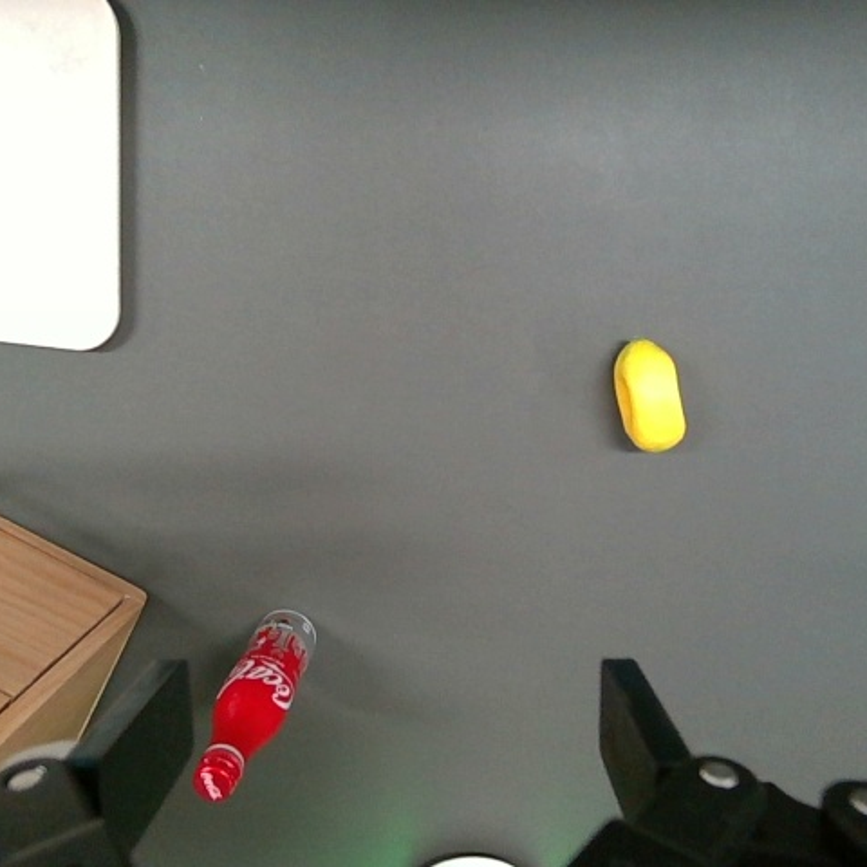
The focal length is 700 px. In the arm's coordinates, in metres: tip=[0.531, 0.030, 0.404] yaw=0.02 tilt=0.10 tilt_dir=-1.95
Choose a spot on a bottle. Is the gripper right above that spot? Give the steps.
Bottle: pixel (255, 696)
Where the gripper would land: (440, 390)
Error right in the picture ≈ -0.132 m
Error up in the picture ≈ -0.201 m
Picture right, in the arm's axes = (cos(yaw), sin(yaw)) = (cos(0.02), sin(0.02)) = (1.000, 0.020)
Picture up, in the arm's axes = (-sin(yaw), cos(yaw)) = (-0.020, 1.000)
Move = error right * picture right + error up * picture up = -0.132 * (1.000, 0.020) + (-0.201) * (-0.020, 1.000) = (-0.128, -0.204) m
Target = tip + move = (0.531, 0.030) + (-0.128, -0.204) = (0.403, -0.174) m
Distance to move = sqrt((-0.128)^2 + (-0.204)^2) = 0.241 m
Lined up (within 0.02 m)? 0.241 >= 0.02, so no
